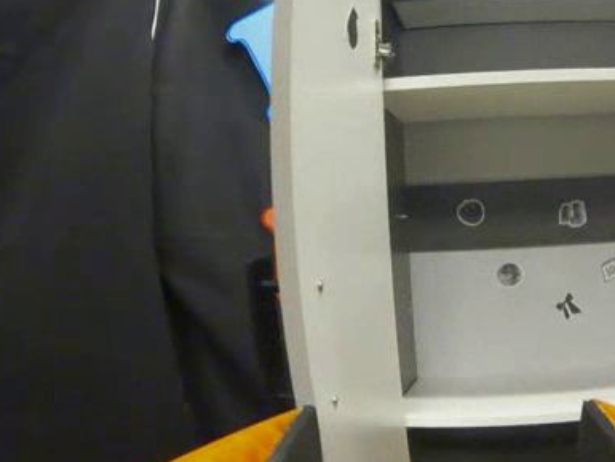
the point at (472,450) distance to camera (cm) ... 58.6
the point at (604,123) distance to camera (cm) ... 69.5
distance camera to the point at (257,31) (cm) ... 106.1
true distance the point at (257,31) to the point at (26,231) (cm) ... 67.5
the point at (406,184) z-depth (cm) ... 81.0
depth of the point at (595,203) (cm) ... 71.4
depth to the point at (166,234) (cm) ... 109.7
